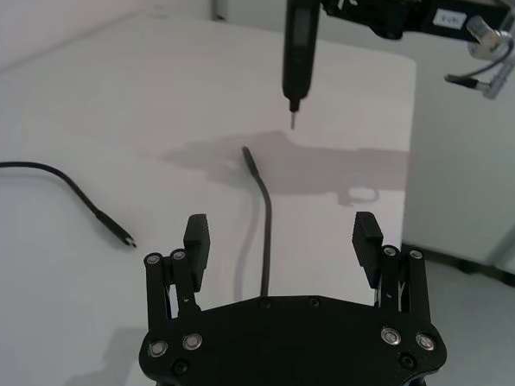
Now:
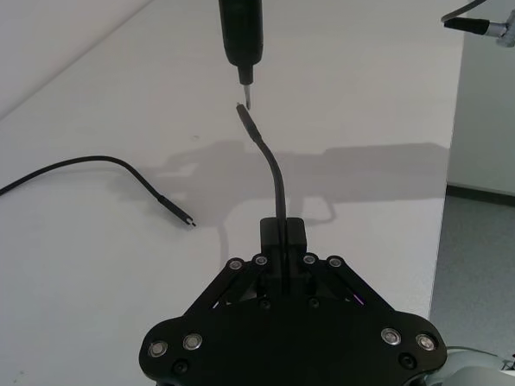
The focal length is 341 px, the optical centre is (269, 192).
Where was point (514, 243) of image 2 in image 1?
[446, 300]
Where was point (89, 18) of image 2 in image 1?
[47, 28]
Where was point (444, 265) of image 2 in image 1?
hidden
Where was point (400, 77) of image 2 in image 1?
[356, 123]
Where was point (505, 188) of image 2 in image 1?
[439, 246]
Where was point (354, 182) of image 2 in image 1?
[310, 215]
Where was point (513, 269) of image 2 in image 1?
[446, 325]
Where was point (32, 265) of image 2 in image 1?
out of view
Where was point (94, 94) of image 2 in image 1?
[40, 101]
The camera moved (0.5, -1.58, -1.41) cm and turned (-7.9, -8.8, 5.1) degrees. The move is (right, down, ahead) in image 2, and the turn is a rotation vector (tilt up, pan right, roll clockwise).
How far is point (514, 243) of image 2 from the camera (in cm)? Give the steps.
Match in image 1: (446, 300)
Lens distortion: small
Corrected for the turn = (446, 300) rotated by (7.9, 8.8, -5.1) degrees = (519, 239)
Parallax in x = 519 - 514 = 5 px, too small to triangulate
Depth ≈ 107.2 cm
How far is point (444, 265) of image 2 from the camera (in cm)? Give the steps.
Match in image 1: hidden, so can't triangulate
Depth ≈ 104.2 cm
